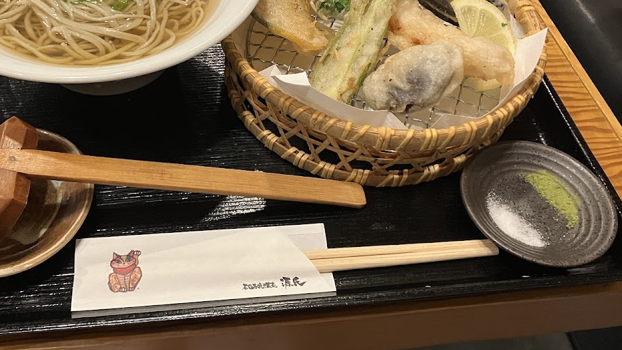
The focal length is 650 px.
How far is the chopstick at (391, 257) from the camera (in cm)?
35.3
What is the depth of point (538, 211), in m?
0.364
